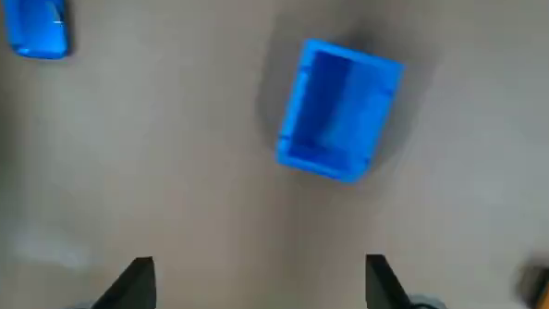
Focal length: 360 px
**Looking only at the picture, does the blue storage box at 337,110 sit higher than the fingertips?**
Yes

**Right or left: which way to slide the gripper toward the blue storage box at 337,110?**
Right

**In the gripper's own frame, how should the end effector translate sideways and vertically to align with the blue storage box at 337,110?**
8.4 centimeters right; 4.4 centimeters up

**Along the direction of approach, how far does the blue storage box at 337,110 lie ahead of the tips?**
35.5 centimeters

